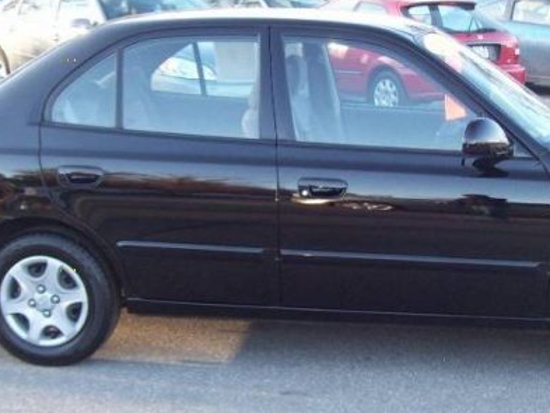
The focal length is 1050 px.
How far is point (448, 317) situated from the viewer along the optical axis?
470cm

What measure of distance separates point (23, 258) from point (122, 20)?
124cm

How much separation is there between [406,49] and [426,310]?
1197mm

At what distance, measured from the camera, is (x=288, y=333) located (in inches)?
211

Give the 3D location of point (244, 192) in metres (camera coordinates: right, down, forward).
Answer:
(-0.14, -0.06, 4.70)

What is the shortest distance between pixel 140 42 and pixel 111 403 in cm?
167

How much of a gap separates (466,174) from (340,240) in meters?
0.63

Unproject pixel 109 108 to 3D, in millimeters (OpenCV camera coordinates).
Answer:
(-768, -457, 4933)

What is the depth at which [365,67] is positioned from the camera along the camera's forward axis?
16.0ft

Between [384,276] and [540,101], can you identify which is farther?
[540,101]

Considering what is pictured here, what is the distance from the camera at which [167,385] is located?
4.73 m

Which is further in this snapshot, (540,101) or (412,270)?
(540,101)

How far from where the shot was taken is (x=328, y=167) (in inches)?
183

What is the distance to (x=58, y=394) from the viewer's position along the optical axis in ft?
15.3

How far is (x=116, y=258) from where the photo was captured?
4869 mm

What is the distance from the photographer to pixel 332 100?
4810 mm

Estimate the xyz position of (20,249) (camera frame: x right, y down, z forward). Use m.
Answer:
(-1.17, 0.20, 4.92)

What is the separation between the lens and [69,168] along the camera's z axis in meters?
4.86

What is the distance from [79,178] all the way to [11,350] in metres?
0.88

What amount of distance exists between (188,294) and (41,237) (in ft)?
2.39

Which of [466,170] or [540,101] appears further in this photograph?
[540,101]
